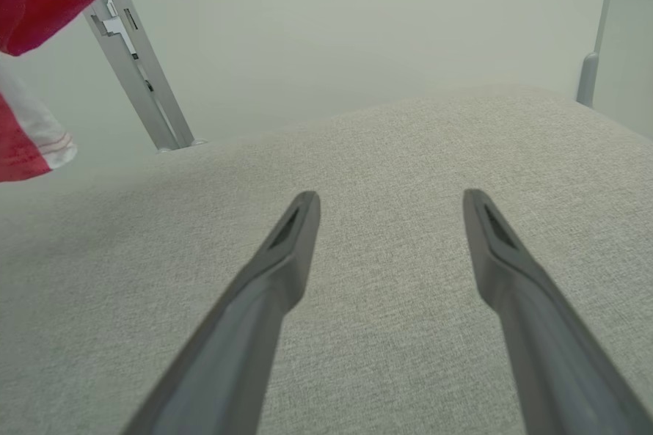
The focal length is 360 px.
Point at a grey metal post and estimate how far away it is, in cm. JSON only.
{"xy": [135, 70], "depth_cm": 64.8}
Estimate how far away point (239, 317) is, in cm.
6.6
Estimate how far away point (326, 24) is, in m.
0.681
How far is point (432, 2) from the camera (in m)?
0.708
